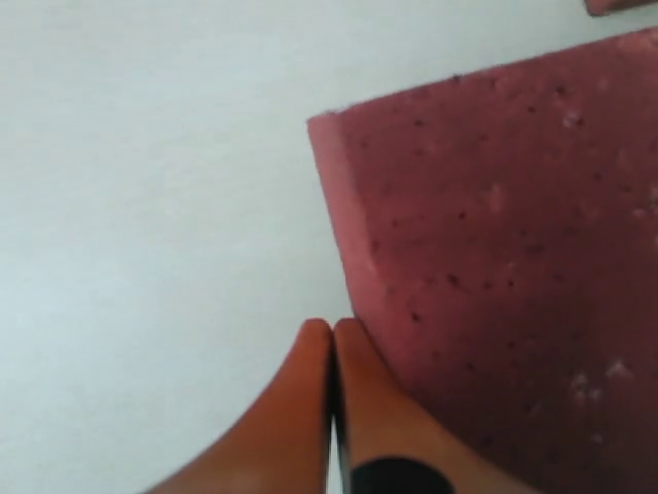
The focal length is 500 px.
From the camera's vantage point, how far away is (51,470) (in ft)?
0.664

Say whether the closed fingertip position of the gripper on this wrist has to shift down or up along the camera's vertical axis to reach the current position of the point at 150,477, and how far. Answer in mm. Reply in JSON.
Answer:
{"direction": "down", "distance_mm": 72}

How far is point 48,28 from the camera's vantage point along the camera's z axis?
210mm

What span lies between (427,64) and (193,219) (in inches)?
5.24

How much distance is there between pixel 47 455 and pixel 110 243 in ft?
0.284

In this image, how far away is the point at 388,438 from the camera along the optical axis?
7.0cm

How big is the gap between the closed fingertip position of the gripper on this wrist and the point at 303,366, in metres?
0.029

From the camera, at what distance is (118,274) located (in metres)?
0.211

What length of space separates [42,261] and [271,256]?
0.301ft

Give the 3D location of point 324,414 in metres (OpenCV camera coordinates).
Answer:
(0.000, 0.030, 0.081)

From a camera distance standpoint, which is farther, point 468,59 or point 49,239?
point 468,59

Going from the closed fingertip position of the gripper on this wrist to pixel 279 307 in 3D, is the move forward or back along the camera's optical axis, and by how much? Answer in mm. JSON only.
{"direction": "forward", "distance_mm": 106}

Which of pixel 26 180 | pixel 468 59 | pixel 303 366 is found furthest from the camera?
pixel 468 59

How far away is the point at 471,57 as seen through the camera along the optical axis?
0.252 metres

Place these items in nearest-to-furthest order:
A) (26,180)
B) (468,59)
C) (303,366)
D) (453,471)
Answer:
(453,471) < (303,366) < (26,180) < (468,59)

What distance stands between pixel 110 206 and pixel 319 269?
9.3 cm

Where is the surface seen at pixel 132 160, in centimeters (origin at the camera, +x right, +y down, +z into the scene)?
(-8.2, -2.7, 21.4)

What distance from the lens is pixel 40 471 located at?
20.1cm

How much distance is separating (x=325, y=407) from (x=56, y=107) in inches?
7.24

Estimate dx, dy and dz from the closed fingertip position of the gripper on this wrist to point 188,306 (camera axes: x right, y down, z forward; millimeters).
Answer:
(-61, 3, 97)

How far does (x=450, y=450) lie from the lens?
6.7cm

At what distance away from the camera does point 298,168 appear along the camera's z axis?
230 mm

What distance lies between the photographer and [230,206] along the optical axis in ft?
0.730

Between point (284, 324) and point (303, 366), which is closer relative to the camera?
point (303, 366)

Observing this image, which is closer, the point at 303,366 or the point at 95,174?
the point at 303,366

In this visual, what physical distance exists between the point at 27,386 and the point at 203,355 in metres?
0.068

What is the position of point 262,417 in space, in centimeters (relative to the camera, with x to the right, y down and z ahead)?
(-1.0, 2.9, 7.6)
